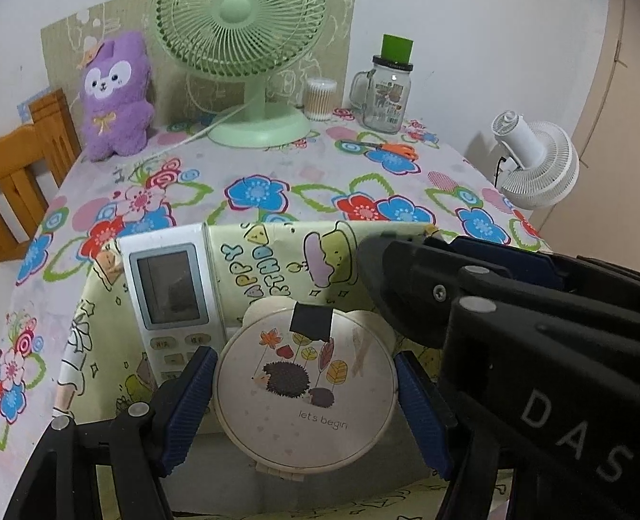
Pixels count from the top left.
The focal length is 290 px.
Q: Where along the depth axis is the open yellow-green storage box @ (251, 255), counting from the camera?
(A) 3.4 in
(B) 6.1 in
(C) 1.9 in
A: (B)
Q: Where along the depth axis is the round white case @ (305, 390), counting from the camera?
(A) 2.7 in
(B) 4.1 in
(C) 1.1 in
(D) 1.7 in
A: (B)
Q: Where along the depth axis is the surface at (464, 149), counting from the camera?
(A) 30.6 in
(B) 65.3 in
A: (A)
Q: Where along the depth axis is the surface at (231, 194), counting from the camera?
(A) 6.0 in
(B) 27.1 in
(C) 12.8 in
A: (C)
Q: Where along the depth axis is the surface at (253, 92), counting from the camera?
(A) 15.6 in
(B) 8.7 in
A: (A)
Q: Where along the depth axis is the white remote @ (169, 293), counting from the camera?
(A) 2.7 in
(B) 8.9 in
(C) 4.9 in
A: (C)
